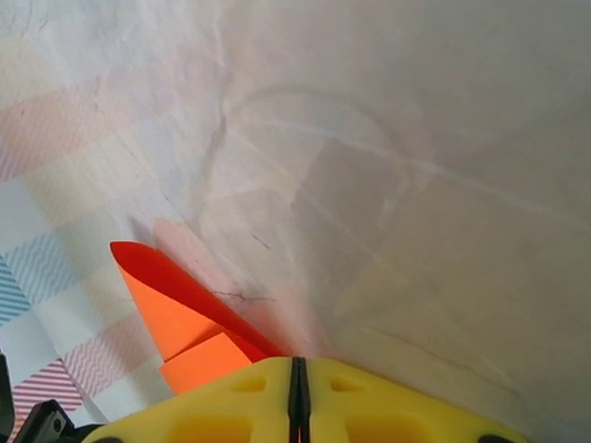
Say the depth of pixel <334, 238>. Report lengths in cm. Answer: About 7 centimetres from the camera.
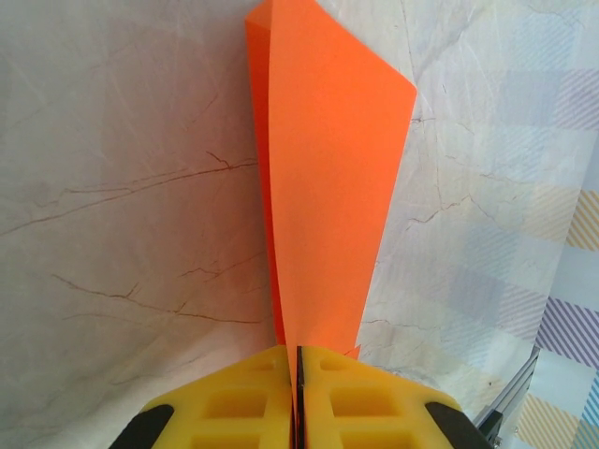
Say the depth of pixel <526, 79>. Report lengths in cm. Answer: About 24 centimetres from the camera.
